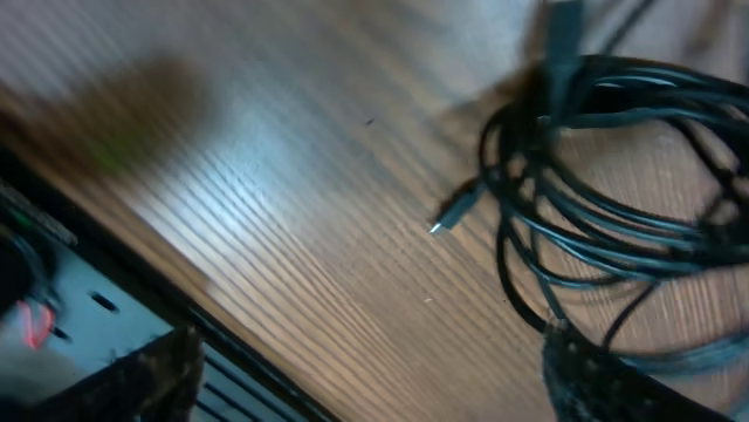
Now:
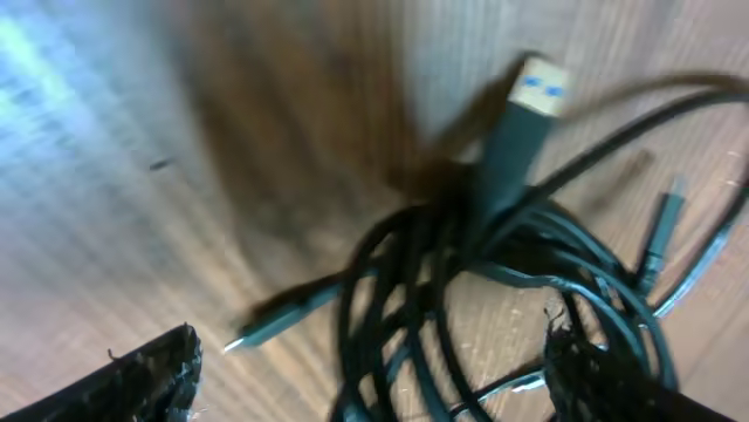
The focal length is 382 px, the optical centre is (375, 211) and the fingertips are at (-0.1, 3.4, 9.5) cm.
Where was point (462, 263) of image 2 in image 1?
[556, 122]
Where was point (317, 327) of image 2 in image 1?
[487, 213]
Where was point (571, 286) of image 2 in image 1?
[672, 114]
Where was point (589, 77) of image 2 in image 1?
out of view
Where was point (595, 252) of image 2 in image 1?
[695, 82]
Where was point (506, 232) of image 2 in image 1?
[587, 90]
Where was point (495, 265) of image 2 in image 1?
[583, 115]
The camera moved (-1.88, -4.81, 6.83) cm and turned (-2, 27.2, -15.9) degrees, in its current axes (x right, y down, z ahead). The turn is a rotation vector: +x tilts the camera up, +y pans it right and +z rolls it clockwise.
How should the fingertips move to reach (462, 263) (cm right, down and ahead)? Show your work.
Same point in image 1: (556, 122)
Lens distortion: small
With the camera's turn undone = (556, 122) rotated by (2, -27.2, 15.9) degrees = (382, 142)
Parallax in y = 142 − 263 = -121 px
Pixels from centre = 142 − 211 = -69 px
Depth = (focal length × move down − pixels from centre × move ahead) / parallax = (382 × (-4.81) − (-69) × 6.83) / (-121) = (-1837.42 − (-471.27)) / (-121) = -1366.15 / (-121) = 11.3 cm
Right of the camera = (x − centre x) × depth / focal length = (462 − 375) × 11.3 / 382 = 2.6 cm
Down from the camera = (y − centre y) × depth / focal length = (263 − 211) × 11.3 / 382 = 1.5 cm
From the fingertips = (right, down, depth) − fingertips = (2.6, 1.5, 11.3) − (-0.1, 3.4, 9.5) = (2.7, -1.9, 1.8) cm
Between the fingers? no
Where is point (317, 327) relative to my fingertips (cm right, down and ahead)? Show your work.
Same point in image 1: (487, 213)
Lens distortion: small
With the camera's turn undone = (487, 213) rotated by (2, -27.2, 15.9) degrees = (301, 204)
Parallax in y = 204 − 327 = -123 px
Pixels from centre = 204 − 211 = -7 px
Depth = (focal length × move down − pixels from centre × move ahead) / parallax = (382 × (-4.81) − (-7) × 6.83) / (-123) = (-1837.42 − (-47.81)) / (-123) = -1789.61 / (-123) = 14.5 cm
Right of the camera = (x − centre x) × depth / focal length = (317 − 375) × 14.5 / 382 = -2.2 cm
Down from the camera = (y − centre y) × depth / focal length = (327 − 211) × 14.5 / 382 = 4.4 cm
From the fingertips = (right, down, depth) − fingertips = (-2.2, 4.4, 14.5) − (-0.1, 3.4, 9.5) = (-2.1, 1.0, 5.0) cm
Between the fingers? no
